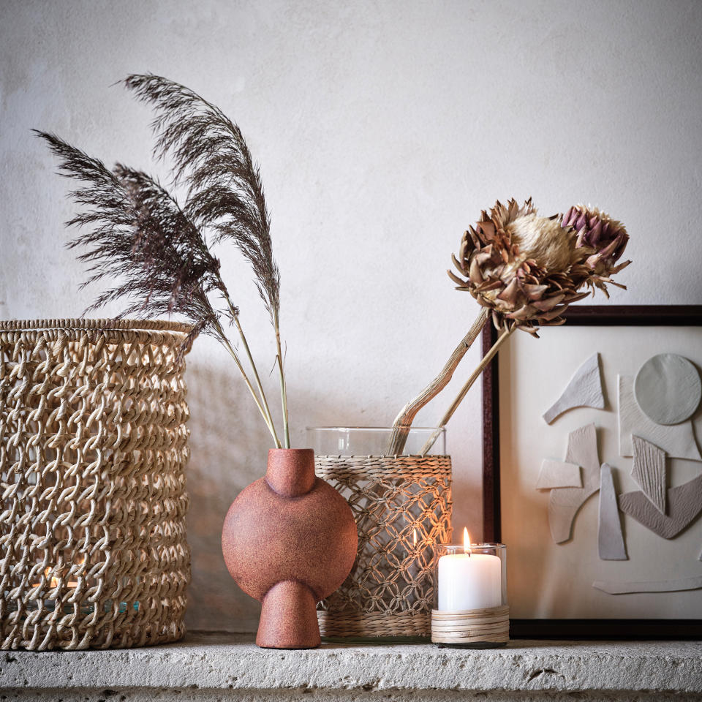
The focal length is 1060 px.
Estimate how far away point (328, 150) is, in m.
1.30
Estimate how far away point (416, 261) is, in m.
1.28
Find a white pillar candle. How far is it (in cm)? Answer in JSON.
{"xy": [469, 581], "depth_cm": 106.6}
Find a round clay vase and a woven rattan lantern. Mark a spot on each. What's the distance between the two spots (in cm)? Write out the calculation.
Round clay vase: at (289, 546), depth ≈ 104.6 cm
Woven rattan lantern: at (385, 535), depth ≈ 111.9 cm
Gap in the image plane ≈ 9.8 cm
Depth gap = 111.9 - 104.6 = 7.3 cm
Straight-line distance = sqrt(gap in the image plane^2 + depth gap^2) = sqrt(9.8^2 + 7.3^2) = 12.2 cm
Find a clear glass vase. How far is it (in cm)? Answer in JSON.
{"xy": [374, 441], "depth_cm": 113.2}
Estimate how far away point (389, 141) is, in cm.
129.2
